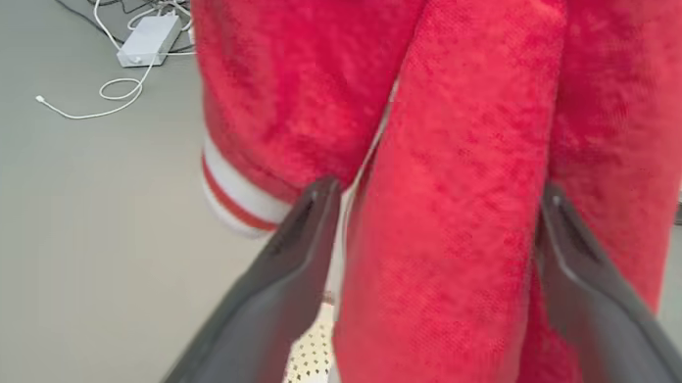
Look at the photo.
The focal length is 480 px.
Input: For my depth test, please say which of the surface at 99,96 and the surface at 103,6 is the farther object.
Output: the surface at 103,6
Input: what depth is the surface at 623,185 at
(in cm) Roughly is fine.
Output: 9 centimeters
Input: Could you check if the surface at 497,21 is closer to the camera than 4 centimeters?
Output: no
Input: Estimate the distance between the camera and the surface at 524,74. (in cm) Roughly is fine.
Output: 8 centimeters
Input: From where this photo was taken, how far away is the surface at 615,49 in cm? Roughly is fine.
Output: 8 centimeters
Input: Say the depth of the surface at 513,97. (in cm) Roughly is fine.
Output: 8 centimeters
